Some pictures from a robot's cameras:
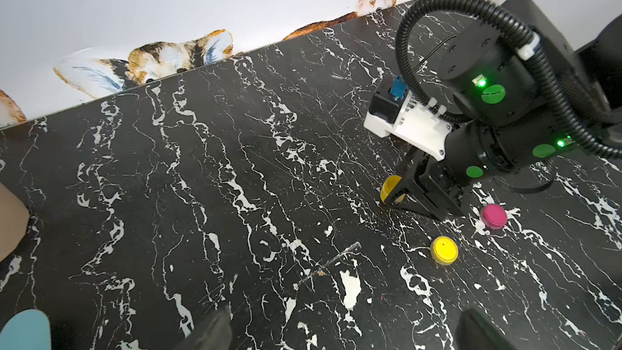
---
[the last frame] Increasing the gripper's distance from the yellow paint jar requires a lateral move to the left.
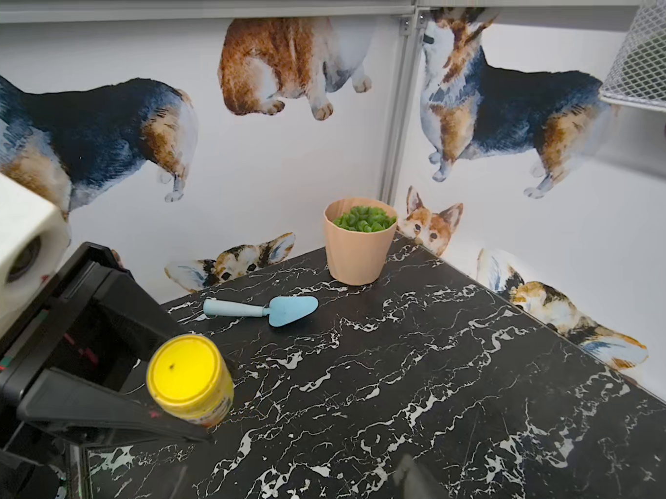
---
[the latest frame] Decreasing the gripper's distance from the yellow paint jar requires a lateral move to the left.
